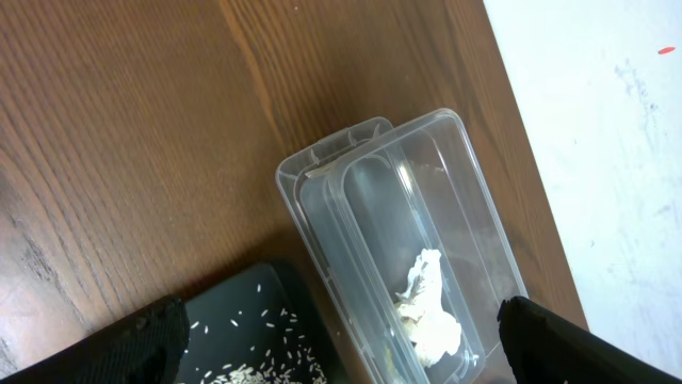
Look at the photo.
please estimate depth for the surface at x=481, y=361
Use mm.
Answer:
423 mm
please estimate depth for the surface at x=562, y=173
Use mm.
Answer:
487 mm
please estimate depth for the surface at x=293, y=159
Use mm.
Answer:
327 mm
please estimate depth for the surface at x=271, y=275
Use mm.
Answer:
309 mm
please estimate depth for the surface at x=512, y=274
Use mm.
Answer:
326 mm
